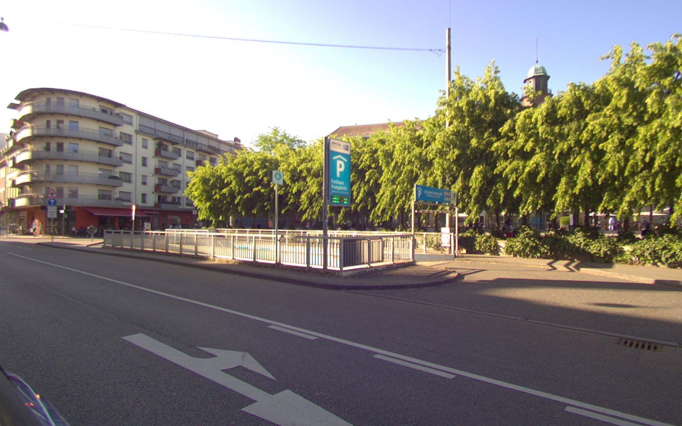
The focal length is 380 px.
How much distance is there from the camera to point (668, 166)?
38.3ft

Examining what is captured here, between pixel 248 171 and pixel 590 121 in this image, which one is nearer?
pixel 590 121

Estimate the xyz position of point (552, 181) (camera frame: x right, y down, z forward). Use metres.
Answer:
(7.92, -1.13, 14.18)

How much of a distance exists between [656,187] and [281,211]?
77.5 feet

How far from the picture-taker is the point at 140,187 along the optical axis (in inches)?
2335

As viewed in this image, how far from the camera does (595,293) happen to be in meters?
8.39

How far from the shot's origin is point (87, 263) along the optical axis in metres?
15.5

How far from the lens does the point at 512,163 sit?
1507 centimetres

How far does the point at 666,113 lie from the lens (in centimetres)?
1303

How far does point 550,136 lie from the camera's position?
14203 millimetres

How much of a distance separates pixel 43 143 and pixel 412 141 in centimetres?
5119

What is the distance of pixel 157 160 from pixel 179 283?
59479 millimetres

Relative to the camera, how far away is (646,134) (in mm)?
11588

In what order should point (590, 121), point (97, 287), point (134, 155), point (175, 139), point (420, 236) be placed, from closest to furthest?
point (97, 287) < point (590, 121) < point (420, 236) < point (134, 155) < point (175, 139)

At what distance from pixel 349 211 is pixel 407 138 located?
7001mm

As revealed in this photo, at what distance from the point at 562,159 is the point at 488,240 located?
15.6ft

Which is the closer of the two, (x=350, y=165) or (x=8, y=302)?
(x=8, y=302)

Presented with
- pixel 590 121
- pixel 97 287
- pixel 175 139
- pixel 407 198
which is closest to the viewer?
pixel 97 287

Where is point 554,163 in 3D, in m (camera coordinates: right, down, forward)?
(7.98, -1.79, 14.24)

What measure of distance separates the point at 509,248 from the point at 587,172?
4.64 metres

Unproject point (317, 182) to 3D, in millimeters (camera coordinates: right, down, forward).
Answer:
(-1581, -2032, 26100)

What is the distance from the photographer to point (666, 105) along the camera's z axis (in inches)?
455

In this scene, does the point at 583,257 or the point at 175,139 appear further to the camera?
the point at 175,139
